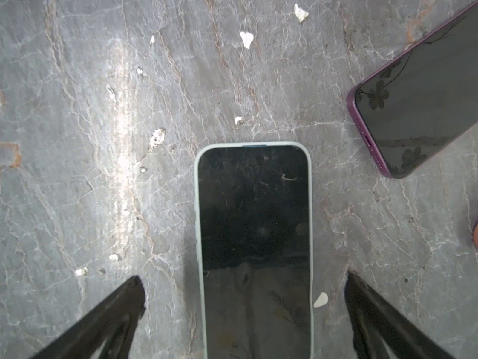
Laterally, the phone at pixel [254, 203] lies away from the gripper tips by 9 mm right.
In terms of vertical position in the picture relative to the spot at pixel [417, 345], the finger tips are further up.
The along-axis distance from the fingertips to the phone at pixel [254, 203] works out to 44 mm.
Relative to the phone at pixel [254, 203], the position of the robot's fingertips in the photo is lower.
